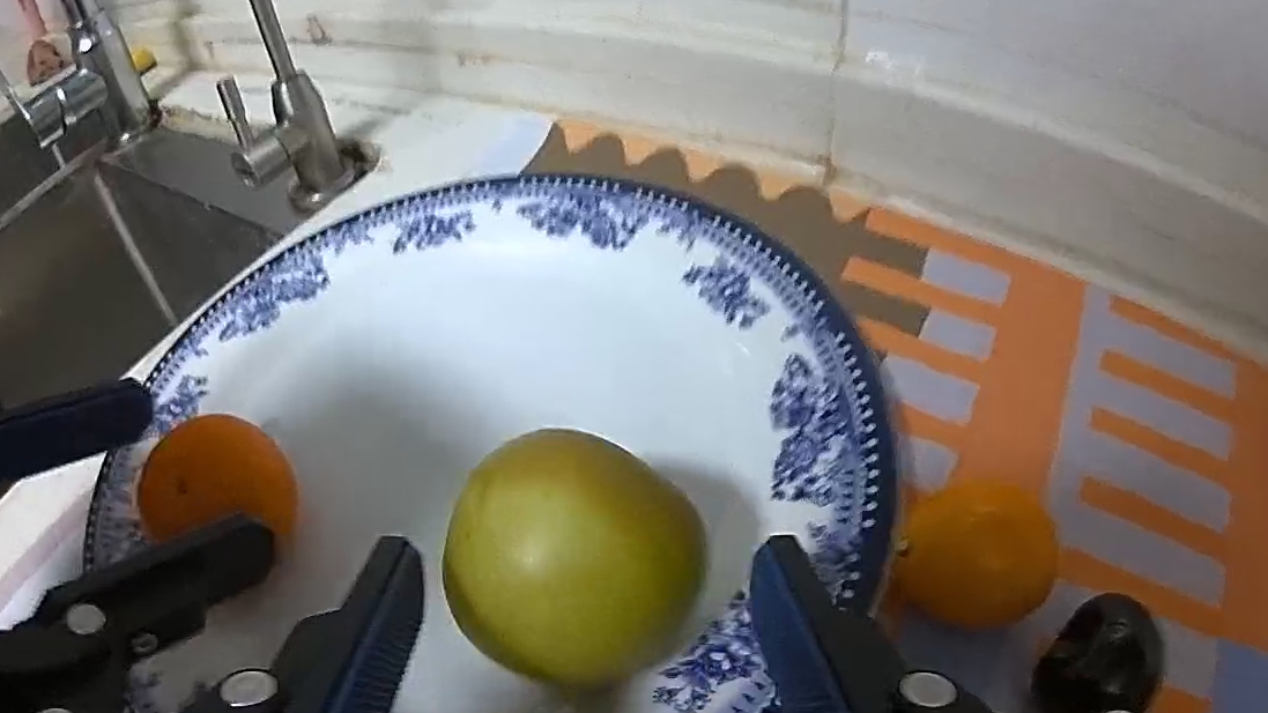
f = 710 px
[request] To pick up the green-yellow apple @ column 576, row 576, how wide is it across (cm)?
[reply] I'd estimate 4.6 cm.
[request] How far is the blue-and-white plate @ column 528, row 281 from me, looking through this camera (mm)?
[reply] That's 222 mm.
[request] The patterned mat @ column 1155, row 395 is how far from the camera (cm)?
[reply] It's 16.1 cm away.
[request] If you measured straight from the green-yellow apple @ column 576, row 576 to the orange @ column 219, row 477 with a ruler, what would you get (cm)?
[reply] Approximately 9.0 cm.
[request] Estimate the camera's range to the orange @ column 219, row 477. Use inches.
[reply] It's roughly 5.7 in from the lens.
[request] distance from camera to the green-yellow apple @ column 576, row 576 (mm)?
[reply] About 109 mm.
